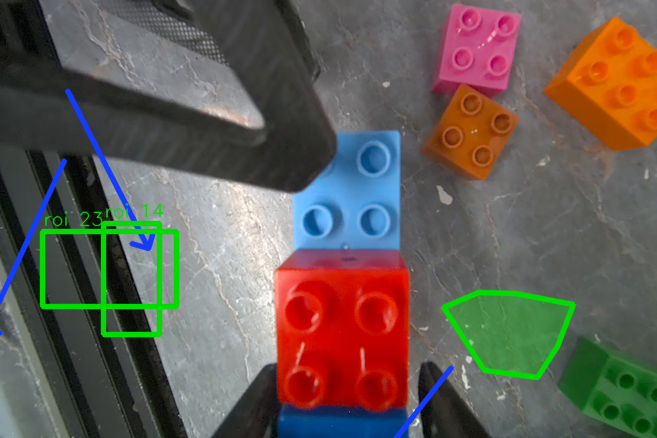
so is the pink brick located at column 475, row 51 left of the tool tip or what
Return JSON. {"value": false}
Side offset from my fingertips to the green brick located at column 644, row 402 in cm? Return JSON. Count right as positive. {"right_cm": 14.4}
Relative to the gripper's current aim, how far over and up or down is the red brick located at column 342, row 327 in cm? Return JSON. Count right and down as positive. {"right_cm": -0.2, "down_cm": -3.1}
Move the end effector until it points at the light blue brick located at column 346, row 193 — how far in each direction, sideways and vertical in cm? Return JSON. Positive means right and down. {"right_cm": -0.1, "down_cm": -5.5}
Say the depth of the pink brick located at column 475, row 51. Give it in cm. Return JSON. {"value_cm": 13.2}
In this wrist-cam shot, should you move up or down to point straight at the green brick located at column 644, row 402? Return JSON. {"value": "down"}
